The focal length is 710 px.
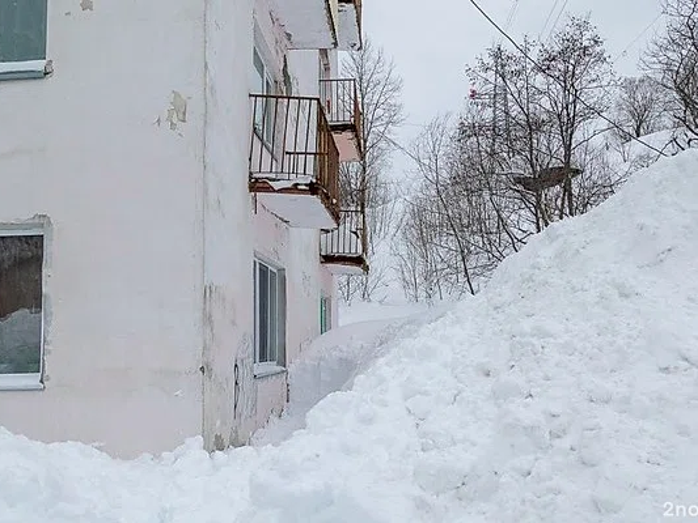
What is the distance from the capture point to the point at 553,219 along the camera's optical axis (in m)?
18.4

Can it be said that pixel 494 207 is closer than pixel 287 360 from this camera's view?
No

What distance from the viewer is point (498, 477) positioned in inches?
170

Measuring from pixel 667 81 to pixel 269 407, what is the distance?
14.7m

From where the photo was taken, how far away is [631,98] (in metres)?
32.2

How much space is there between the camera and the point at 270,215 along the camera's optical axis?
931 cm

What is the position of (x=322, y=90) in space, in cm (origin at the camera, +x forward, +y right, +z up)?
(1587, -58, 379)

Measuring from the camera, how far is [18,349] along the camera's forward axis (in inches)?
247

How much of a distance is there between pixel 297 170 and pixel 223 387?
3.75 metres

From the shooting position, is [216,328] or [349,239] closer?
[216,328]

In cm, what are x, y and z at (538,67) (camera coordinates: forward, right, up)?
(1698, 454, 465)

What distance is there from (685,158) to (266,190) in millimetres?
4284

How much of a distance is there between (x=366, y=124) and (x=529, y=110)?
14.7m

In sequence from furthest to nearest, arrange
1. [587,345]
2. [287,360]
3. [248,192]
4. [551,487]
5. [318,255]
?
[318,255] → [287,360] → [248,192] → [587,345] → [551,487]

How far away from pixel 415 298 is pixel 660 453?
31.6 m

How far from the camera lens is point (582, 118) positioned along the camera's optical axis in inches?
701

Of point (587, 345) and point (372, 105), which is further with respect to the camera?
point (372, 105)

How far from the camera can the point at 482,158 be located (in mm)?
19309

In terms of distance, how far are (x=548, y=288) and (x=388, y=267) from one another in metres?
32.9

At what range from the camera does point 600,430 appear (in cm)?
435

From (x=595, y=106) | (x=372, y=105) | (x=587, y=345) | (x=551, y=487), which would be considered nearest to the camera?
(x=551, y=487)

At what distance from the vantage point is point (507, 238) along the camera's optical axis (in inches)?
792

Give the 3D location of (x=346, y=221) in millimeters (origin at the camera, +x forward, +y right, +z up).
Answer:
(15824, -58, 886)
